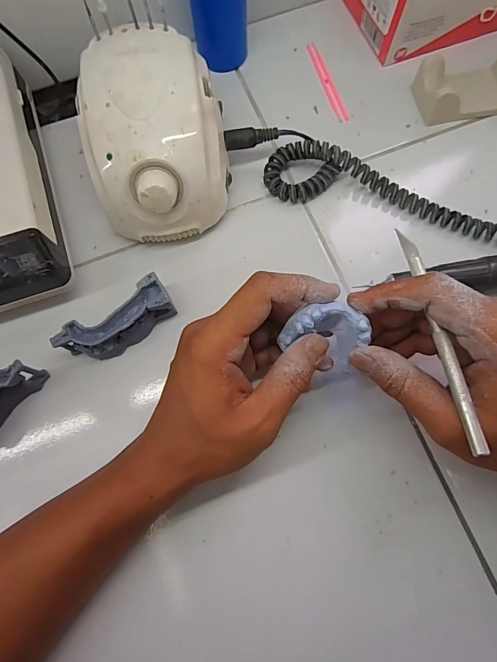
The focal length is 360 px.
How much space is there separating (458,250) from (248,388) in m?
0.22

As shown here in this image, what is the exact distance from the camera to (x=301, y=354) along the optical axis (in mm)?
222

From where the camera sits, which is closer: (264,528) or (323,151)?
(264,528)

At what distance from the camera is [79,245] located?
12.15 inches

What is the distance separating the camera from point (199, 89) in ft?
0.87

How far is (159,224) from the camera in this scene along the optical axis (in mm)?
286

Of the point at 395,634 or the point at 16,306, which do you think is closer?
the point at 395,634

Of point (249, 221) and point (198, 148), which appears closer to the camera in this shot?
point (198, 148)

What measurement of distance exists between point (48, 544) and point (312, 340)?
0.630 ft

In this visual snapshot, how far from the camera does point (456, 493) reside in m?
0.26

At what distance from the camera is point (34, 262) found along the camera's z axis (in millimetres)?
254

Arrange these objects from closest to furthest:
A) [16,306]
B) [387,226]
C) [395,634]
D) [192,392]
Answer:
[192,392]
[395,634]
[16,306]
[387,226]

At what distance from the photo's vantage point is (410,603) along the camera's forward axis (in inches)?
9.63

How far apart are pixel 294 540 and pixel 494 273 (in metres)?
0.25

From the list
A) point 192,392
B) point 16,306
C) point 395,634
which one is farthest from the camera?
point 16,306

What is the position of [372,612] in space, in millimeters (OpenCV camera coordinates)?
(83, 188, 244)

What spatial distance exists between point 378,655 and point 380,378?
0.603ft

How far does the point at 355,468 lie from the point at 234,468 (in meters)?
0.10

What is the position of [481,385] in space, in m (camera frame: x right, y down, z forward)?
(0.124, 0.029, 0.194)

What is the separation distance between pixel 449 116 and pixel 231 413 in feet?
1.07

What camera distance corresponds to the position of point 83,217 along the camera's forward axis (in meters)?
0.32

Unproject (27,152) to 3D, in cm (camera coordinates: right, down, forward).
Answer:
(-16.9, -13.7, 28.0)

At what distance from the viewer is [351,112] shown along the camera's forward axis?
346mm
